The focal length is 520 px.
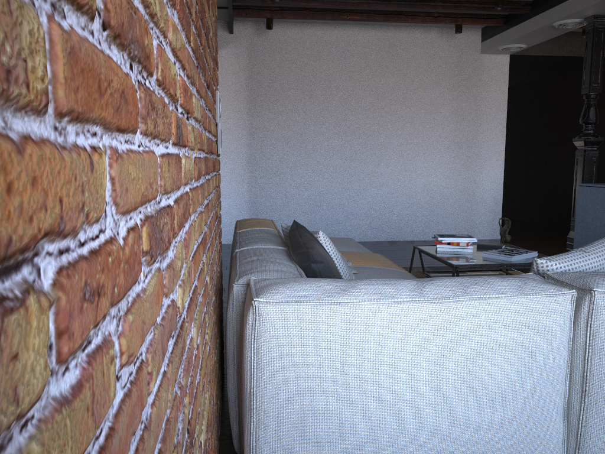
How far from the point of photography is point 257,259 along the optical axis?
7.06ft

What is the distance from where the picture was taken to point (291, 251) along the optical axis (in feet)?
7.44

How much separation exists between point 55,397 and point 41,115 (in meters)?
0.14

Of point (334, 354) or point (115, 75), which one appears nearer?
point (115, 75)

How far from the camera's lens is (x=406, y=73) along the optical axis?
21.9ft

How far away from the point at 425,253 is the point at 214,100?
7.44 feet

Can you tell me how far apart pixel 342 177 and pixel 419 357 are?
530 cm

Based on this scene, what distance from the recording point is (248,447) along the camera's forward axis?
1591mm

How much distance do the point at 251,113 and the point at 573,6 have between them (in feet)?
11.8

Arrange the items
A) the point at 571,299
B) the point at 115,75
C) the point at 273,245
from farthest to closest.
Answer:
the point at 273,245 → the point at 571,299 → the point at 115,75

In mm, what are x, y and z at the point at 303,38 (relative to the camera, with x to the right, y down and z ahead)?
(11, -2362, 6461)

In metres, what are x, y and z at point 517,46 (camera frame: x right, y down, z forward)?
(2.55, -2.18, 6.21)

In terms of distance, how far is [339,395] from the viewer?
1.53m

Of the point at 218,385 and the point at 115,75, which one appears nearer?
the point at 115,75

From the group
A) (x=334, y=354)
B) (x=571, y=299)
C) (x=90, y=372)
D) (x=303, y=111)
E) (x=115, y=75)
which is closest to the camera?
(x=90, y=372)

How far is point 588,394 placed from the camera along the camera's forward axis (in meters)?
1.68

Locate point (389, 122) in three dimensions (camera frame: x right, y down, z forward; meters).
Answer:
(1.12, -1.38, 6.72)

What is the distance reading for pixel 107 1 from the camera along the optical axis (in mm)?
374

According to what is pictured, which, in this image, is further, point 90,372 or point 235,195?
point 235,195

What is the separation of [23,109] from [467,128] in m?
7.12

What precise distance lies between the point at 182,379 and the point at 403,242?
20.2 feet

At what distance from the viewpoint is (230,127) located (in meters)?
6.50

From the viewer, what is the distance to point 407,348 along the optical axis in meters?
1.55
